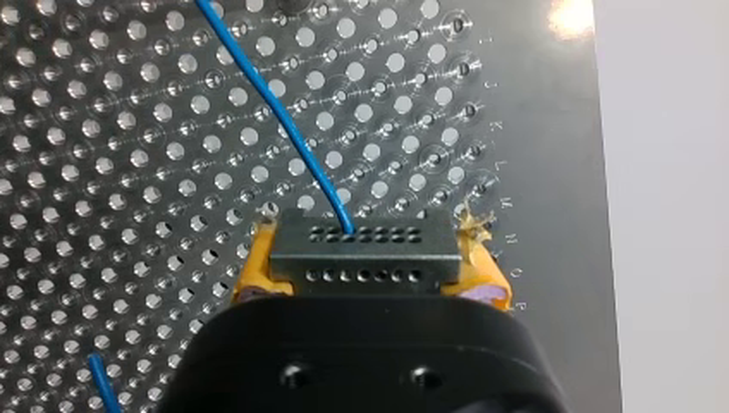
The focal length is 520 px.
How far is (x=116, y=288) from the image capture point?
302mm

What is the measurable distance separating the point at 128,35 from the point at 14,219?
12.1 cm

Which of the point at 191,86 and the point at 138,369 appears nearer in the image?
the point at 191,86

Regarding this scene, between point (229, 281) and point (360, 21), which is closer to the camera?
point (360, 21)

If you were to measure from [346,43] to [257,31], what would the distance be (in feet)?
0.159

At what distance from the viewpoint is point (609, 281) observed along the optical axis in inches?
12.25

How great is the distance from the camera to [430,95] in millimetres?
281

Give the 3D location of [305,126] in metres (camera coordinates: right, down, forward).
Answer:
(-0.034, -0.053, 0.290)

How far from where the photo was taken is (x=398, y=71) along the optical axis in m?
0.278

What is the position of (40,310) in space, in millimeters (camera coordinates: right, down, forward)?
(-193, 53, 307)

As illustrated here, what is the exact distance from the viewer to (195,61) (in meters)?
0.272

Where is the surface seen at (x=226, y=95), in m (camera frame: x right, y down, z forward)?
(-0.075, -0.067, 0.278)

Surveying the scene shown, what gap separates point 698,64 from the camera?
0.284m

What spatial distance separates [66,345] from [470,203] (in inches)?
10.03

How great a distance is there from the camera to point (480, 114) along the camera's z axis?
11.12 inches

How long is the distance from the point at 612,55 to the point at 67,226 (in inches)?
12.32

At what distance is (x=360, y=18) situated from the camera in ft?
0.892

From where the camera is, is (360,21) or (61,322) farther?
(61,322)

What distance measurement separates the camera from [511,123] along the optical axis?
0.283 m

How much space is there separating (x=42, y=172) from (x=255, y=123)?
0.118 m

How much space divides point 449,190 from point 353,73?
85mm
